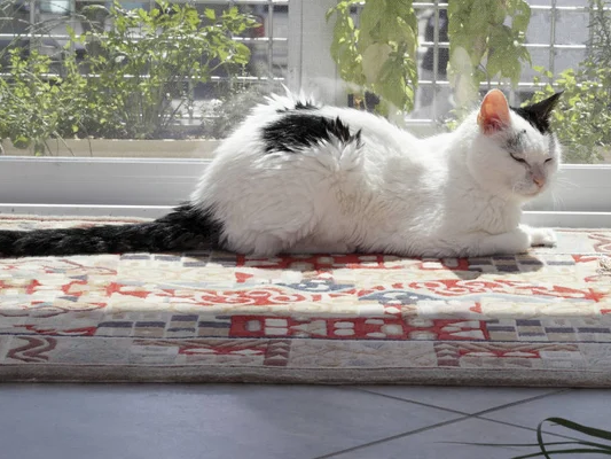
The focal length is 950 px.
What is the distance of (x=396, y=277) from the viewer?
8.34 feet

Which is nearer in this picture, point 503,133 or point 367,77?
point 503,133

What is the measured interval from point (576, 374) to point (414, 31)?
189cm

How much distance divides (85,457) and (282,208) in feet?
4.55

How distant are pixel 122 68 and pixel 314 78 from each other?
27.6 inches

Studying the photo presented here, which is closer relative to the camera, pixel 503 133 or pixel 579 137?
pixel 503 133

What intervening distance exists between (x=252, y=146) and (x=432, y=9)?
3.28 feet

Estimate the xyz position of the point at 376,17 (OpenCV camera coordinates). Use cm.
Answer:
(25, -74, 331)

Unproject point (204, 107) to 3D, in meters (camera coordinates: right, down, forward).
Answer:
(-0.37, -0.45, 3.46)

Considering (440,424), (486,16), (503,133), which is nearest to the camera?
(440,424)

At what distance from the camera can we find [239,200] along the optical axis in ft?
9.03

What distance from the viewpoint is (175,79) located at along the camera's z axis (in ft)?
11.3

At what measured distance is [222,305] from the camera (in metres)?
2.20

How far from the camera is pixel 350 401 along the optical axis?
65.5 inches

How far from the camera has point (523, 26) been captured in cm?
336

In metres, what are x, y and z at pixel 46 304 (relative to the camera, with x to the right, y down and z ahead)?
(-0.60, 0.17, 2.17)

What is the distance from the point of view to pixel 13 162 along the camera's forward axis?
3468mm

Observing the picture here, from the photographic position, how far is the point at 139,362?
1.79 m

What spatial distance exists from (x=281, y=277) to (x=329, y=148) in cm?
44

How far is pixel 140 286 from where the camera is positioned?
2390 millimetres

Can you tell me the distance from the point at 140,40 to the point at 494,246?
1503 mm

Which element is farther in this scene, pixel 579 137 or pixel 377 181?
pixel 579 137

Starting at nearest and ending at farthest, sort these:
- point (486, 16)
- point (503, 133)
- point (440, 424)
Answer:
point (440, 424) → point (503, 133) → point (486, 16)
